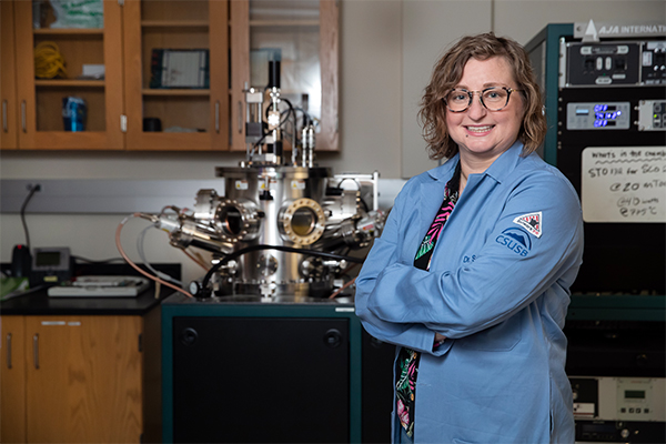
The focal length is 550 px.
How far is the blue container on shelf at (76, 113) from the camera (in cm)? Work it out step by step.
Edges: (74, 96), (74, 131)
Physical span: about 14.5 cm
Span in the image = 131 - 96 = 35 px
Distance from the camera = focal length * physical span / span in the image = 550 * 14.5 / 35 = 227.9 cm
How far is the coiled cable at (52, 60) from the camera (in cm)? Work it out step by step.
Edges: (49, 41), (49, 78)
Physical span: about 15.3 cm
Span in the image = 78 - 41 = 37 px
Distance from the camera = focal length * physical span / span in the image = 550 * 15.3 / 37 = 227.4 cm
